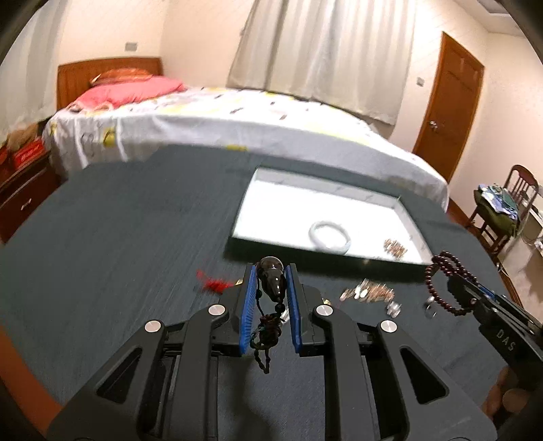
Q1. Camera distance of the dark pendant at <270, 276>?
A) 11.3 cm B) 43.0 cm C) 22.0 cm
A1. A) 11.3 cm

Q2. Camera distance of the bench at <119, 244>?
A) 14.2 cm B) 8.6 cm C) 38.5 cm D) 23.4 cm
A2. D) 23.4 cm

Q3. Camera distance of the spot at pixel <160, 260>?
A) 15.6 cm B) 7.0 cm C) 23.3 cm D) 10.5 cm
A3. C) 23.3 cm

Q4. Camera distance of the spot at pixel <353, 109>?
A) 37.3 cm B) 166.9 cm C) 353.0 cm D) 78.9 cm
A4. B) 166.9 cm

